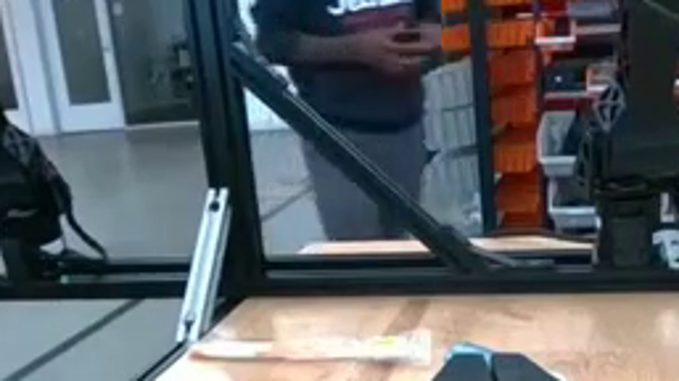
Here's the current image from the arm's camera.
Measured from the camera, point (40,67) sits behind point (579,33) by 74 in.
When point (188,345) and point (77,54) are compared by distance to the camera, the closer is point (188,345).
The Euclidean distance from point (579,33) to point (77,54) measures 112 in.
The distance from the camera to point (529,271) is 29 in.
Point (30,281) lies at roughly 34 in from the camera.
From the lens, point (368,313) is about 29 in away.
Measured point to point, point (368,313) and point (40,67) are 170 in apart.
